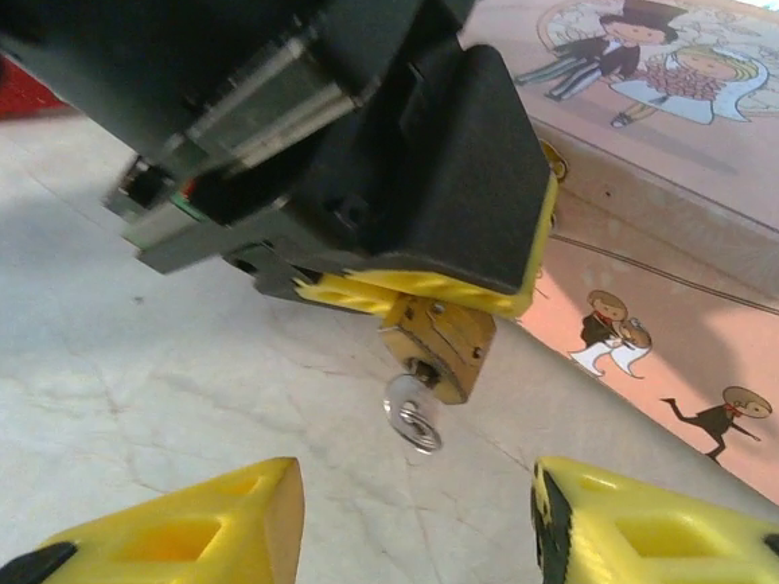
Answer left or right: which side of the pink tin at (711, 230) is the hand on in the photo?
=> Left
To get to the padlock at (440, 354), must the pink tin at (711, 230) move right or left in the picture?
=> Left
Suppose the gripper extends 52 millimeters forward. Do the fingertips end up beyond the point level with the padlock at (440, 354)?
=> Yes
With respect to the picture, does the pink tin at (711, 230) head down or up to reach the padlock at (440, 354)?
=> Down
